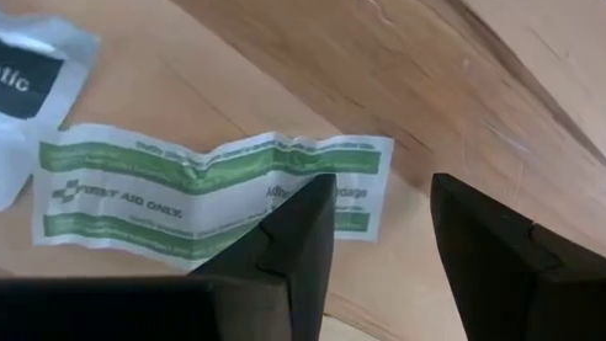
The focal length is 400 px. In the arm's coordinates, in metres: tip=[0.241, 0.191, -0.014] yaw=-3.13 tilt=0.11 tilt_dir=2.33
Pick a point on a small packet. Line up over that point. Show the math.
Small packet: at (24, 57)
Where the gripper would land: (389, 187)
Error right in the image ≈ -0.077 m
Error up in the image ≈ 0.041 m
Image right, in the arm's axes = (cos(yaw), sin(yaw)) = (cos(-3.13), sin(-3.13)) = (-1.000, -0.012)
Image up, in the arm's axes = (-sin(yaw), cos(yaw)) = (0.012, -1.000)
Move = error right * image right + error up * image up = -0.077 * (-1.000, -0.012) + 0.041 * (0.012, -1.000) = (0.077, -0.040) m
Target = tip + move = (0.241, 0.191) + (0.077, -0.040) = (0.318, 0.151) m
Length of the move = sqrt(0.077^2 + (-0.040)^2) = 0.087 m
Already lined up (within 0.02 m)? 0.087 >= 0.02, so no
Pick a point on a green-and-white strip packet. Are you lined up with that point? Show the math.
Green-and-white strip packet: at (149, 198)
Where the gripper would land: (389, 187)
Error right in the image ≈ -0.060 m
Error up in the image ≈ 0.006 m (as if seen from straight overhead; perspective puts the point's pixel below the landing spot)
Image right, in the arm's axes = (cos(yaw), sin(yaw)) = (cos(-3.13), sin(-3.13)) = (-1.000, -0.012)
Image up, in the arm's axes = (-sin(yaw), cos(yaw)) = (0.012, -1.000)
Move = error right * image right + error up * image up = -0.060 * (-1.000, -0.012) + 0.006 * (0.012, -1.000) = (0.060, -0.005) m
Target = tip + move = (0.241, 0.191) + (0.060, -0.005) = (0.301, 0.186) m
Length of the move = sqrt(0.060^2 + (-0.005)^2) = 0.060 m
Lined up (within 0.02 m)? 0.060 >= 0.02, so no
